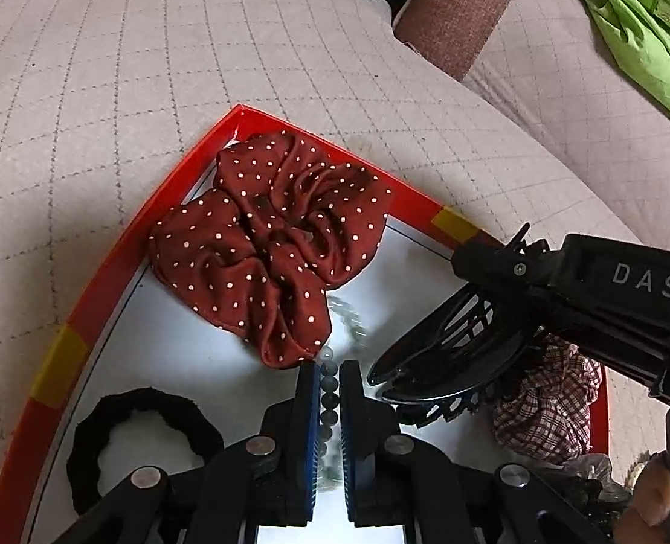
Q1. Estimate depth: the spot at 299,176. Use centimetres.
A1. 14.2 cm.

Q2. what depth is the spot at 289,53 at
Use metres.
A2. 0.250 m.

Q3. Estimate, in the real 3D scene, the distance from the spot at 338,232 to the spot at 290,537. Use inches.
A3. 4.4 in.

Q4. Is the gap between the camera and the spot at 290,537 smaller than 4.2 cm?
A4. No.

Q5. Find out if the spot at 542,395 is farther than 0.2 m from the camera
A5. No.

